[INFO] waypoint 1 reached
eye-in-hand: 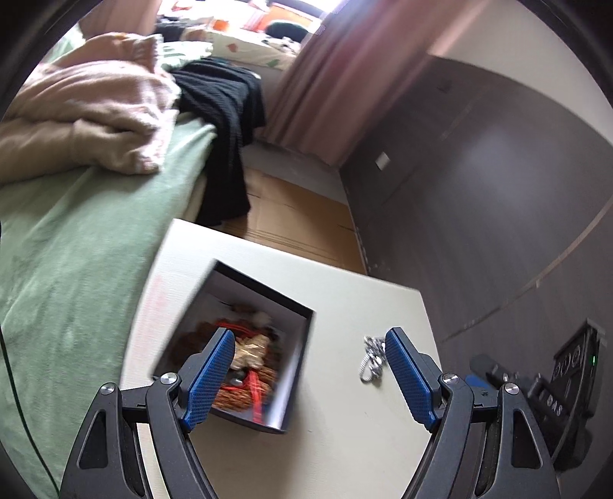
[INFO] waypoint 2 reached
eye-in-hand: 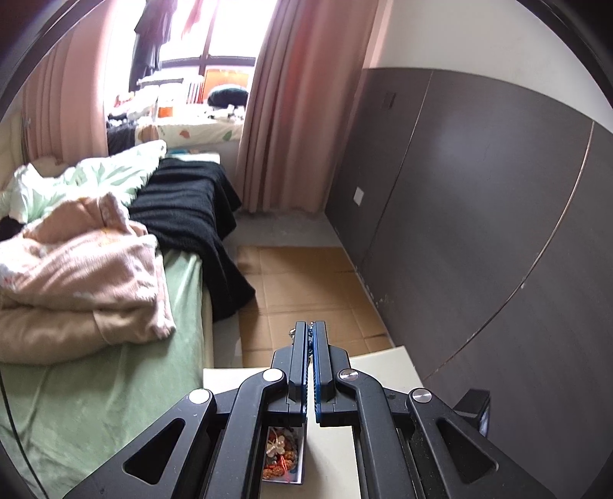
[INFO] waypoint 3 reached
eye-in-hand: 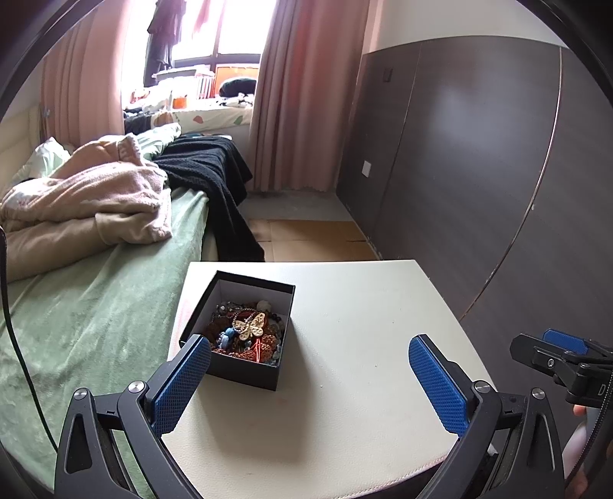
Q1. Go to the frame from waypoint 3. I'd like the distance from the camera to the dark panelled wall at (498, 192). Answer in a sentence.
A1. From the lens, the dark panelled wall at (498, 192) is about 19.9 inches away.

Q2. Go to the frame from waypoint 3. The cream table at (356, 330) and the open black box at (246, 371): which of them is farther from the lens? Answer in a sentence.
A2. In terms of distance to the camera, between the cream table at (356, 330) and the open black box at (246, 371) the larger belongs to the cream table.

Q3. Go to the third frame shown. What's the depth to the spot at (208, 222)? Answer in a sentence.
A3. Looking through the camera, the spot at (208, 222) is about 27.6 inches away.

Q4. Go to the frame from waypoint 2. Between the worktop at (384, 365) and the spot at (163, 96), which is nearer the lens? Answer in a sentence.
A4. Comparing the spot at (163, 96) and the worktop at (384, 365), the smaller distance from the camera belongs to the worktop at (384, 365).

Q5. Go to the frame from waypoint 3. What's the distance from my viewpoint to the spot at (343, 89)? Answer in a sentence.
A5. By my estimate, the spot at (343, 89) is 48.0 inches from the camera.

